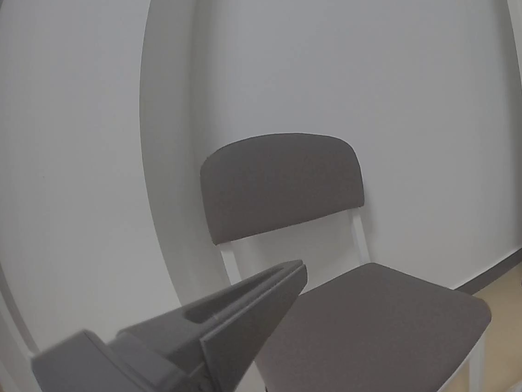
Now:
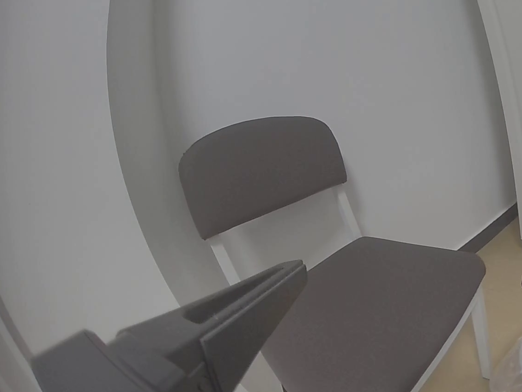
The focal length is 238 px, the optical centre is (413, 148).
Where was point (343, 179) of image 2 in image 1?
[360, 203]
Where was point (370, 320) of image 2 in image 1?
[369, 354]
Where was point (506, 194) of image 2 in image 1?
[518, 235]
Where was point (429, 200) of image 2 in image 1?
[442, 233]
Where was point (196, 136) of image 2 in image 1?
[221, 144]
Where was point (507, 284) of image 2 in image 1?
[508, 328]
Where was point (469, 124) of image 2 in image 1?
[491, 161]
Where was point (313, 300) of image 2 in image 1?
[314, 322]
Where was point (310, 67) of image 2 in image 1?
[342, 87]
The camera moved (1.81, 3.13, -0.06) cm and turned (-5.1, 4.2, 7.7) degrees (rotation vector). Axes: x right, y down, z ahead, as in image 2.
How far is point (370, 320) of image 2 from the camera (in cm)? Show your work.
Same point in image 1: (369, 354)
Lens distortion: too large to triangulate
Estimated depth ≈ 32.7 cm
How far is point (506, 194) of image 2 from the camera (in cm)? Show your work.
Same point in image 1: (518, 235)
Lens distortion: too large to triangulate
Estimated depth ≈ 127.0 cm
